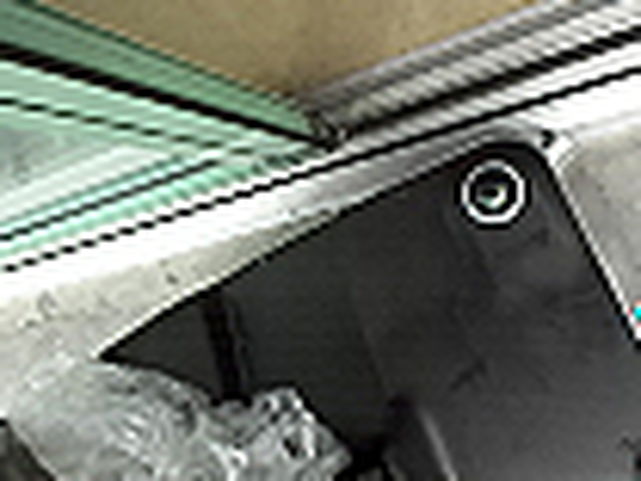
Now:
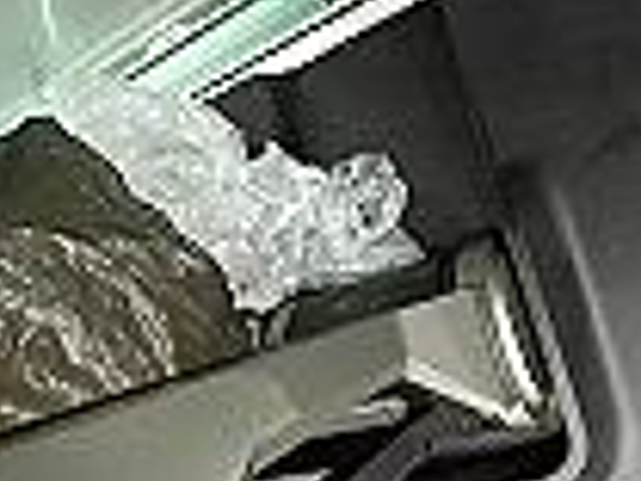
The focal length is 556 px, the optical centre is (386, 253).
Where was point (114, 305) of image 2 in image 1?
out of view
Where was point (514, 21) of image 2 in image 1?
[381, 277]
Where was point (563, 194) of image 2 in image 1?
[434, 422]
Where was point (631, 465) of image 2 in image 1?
out of view
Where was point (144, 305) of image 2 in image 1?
out of view
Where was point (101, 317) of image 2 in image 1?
out of view
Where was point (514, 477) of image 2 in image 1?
out of view
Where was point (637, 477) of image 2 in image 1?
out of view
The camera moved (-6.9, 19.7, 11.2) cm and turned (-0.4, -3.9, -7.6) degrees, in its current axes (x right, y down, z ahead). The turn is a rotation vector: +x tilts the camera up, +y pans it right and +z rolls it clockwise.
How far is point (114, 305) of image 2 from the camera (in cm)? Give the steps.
Match in image 1: out of view, so can't triangulate
Estimated depth ~ 32.2 cm
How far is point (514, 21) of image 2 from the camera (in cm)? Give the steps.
Match in image 1: (381, 277)
Lens distortion: small
Without the rotation = (381, 277) rotated by (0.4, 3.9, 7.6) degrees = (416, 275)
Shift in y = 275 - 21 = 254 px
Pixels from centre = 275 - 253 = 22 px
Depth = (focal length * move down - pixels from centre * move ahead) / shift = (556 * 19.7 - 22 * 11.2) / 254 = (10953.2 - 246.4) / 254 = 10706.8 / 254 = 42.2 cm
